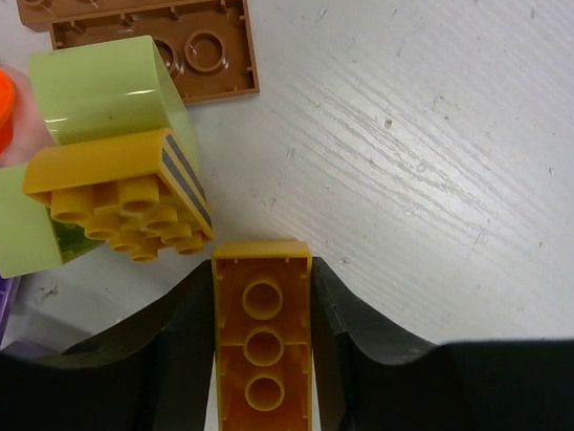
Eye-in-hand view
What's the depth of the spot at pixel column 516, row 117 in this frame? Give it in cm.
15.3 centimetres
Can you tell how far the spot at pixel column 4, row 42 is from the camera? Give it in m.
0.140 metres
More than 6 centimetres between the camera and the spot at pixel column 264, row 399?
Yes
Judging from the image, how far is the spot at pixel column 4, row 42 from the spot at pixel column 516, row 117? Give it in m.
0.184 metres
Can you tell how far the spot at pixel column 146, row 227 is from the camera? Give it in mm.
110 millimetres
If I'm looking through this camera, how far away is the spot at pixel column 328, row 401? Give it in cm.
9.1 centimetres
